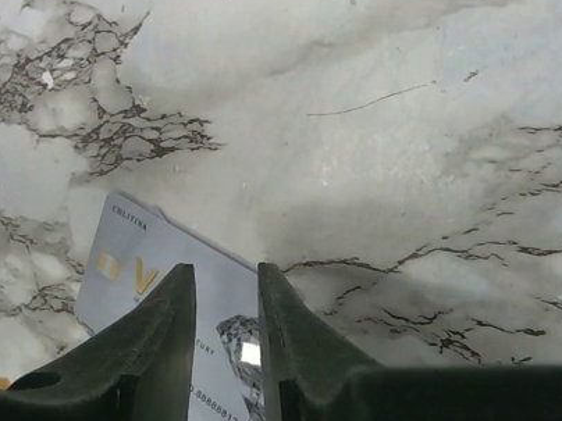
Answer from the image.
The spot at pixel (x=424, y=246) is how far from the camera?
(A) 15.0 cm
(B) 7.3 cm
(A)
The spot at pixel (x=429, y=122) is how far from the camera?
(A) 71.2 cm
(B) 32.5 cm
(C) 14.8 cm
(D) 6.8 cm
(C)
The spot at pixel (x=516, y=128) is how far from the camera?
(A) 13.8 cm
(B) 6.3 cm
(A)
